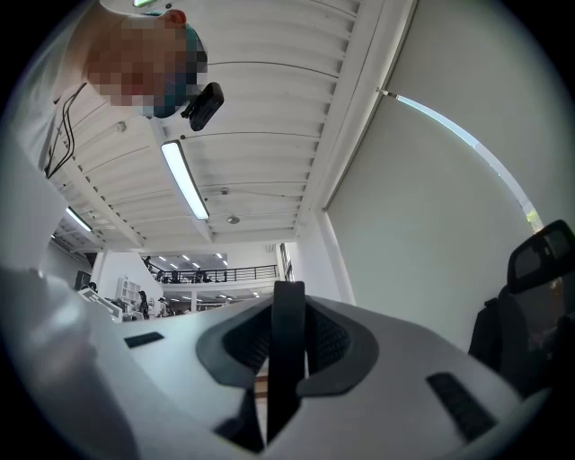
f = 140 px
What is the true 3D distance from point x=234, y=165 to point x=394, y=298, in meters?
~2.422 m
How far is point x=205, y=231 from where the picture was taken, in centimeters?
~254.2 cm
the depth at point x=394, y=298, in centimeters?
~98.9 cm
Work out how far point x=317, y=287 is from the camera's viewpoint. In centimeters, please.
~228.5 cm
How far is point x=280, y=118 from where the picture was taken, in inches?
~50.7 in
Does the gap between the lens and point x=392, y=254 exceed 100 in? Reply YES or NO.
NO
